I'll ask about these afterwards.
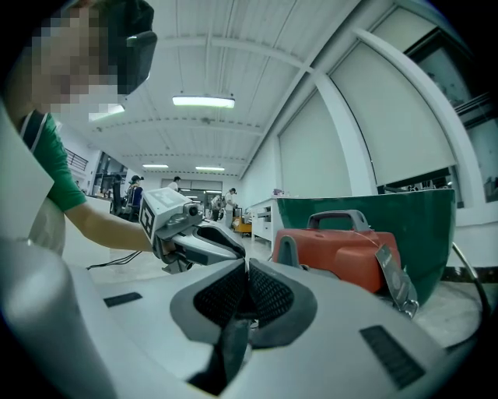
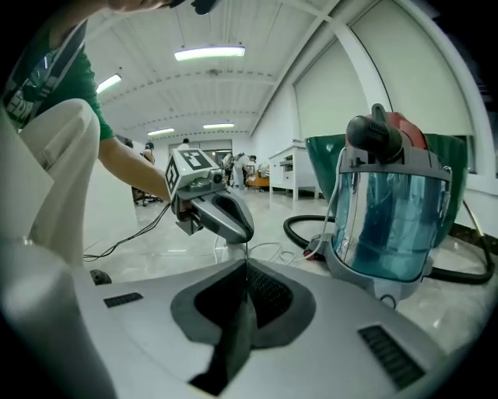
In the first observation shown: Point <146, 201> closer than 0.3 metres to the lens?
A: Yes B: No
A
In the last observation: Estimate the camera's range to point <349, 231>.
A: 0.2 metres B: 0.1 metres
A
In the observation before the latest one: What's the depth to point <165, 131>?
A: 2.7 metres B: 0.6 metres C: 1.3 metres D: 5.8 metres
A
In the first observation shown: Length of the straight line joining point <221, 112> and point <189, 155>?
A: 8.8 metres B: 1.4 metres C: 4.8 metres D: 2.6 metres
D
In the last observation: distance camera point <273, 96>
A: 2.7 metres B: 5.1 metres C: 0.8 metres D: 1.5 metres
A
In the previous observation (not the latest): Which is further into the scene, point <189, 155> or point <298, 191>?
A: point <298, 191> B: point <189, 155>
B
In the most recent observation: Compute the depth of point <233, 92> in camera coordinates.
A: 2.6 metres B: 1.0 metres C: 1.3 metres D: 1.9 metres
A
